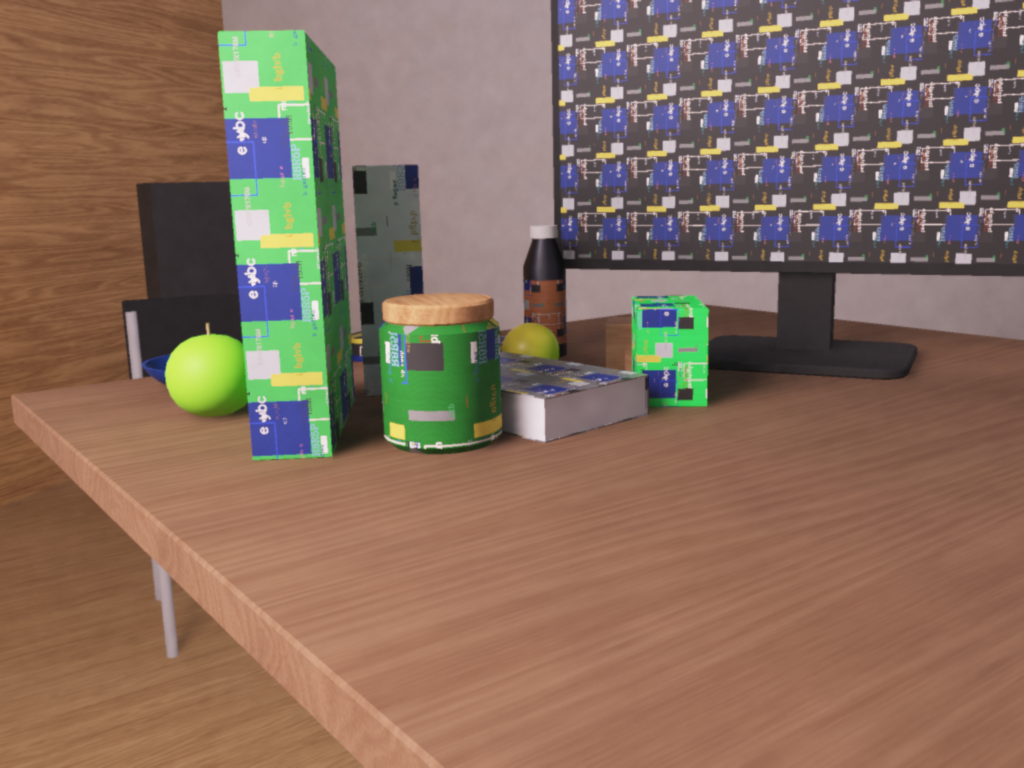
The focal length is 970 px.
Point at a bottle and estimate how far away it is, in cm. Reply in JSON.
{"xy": [546, 284], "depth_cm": 105.9}
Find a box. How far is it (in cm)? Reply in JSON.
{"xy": [385, 250], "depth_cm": 87.8}
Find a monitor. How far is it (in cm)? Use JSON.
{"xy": [791, 152], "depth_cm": 99.0}
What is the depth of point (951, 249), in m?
0.943
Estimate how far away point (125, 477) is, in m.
0.665
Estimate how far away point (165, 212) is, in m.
3.178
